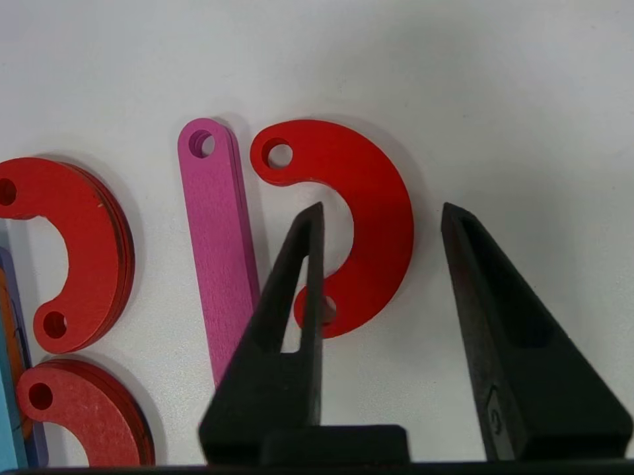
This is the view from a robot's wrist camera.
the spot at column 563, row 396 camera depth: 2.4 in.
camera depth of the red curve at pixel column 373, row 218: 5.0 in.
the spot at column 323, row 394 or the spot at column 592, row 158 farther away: The spot at column 323, row 394.
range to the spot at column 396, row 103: 5.1 in.
